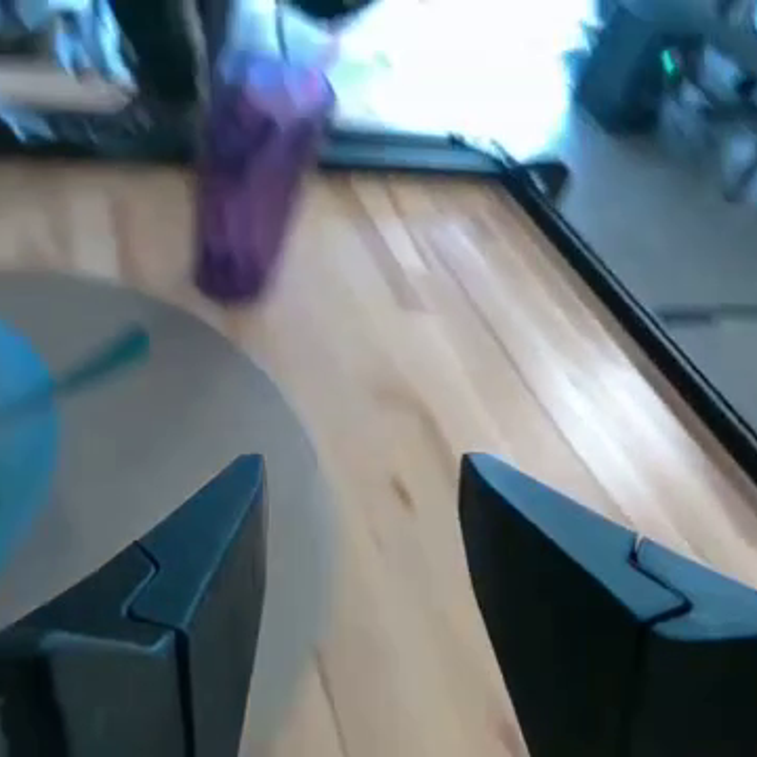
purple cup visible: Yep.
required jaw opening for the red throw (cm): Can't see any red throw.
